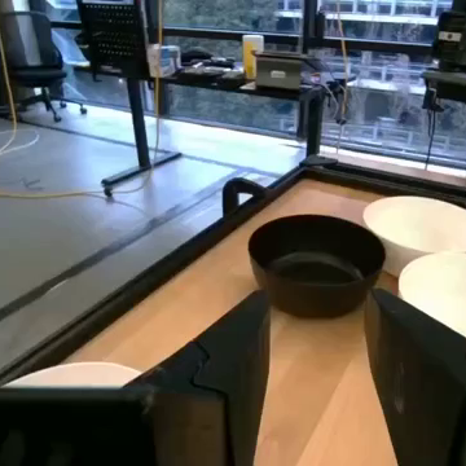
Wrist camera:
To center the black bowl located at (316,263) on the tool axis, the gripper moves 0.033 m to the right and 0.164 m down.
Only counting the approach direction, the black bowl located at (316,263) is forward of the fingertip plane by 0.409 m.
